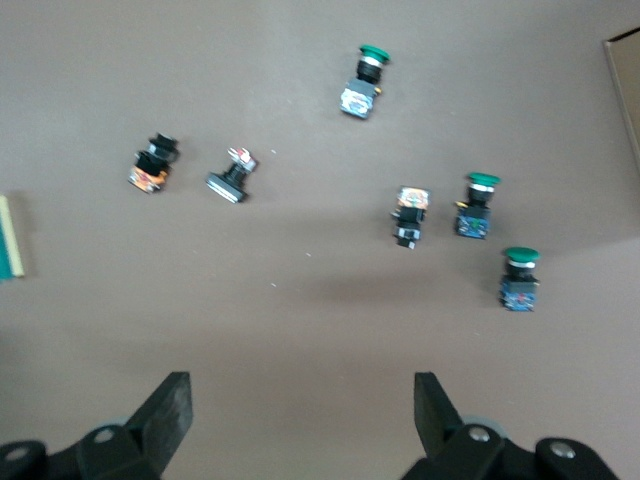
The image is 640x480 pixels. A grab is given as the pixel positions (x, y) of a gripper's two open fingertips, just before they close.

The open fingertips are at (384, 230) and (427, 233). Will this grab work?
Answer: Yes

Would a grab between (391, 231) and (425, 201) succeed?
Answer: No

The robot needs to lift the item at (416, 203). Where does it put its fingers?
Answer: [[386, 212], [429, 220]]

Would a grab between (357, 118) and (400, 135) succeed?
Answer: No

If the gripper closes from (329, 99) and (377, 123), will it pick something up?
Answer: Yes

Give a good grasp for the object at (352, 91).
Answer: [[344, 76], [388, 93]]

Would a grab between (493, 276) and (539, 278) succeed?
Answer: Yes

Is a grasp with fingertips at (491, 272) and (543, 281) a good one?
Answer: Yes

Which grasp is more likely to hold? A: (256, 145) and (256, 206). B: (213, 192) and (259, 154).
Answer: B

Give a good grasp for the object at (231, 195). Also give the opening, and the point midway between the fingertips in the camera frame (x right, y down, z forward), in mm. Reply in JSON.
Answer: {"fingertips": [[211, 162], [257, 190]], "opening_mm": 71, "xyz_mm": [-117, -86, 512]}

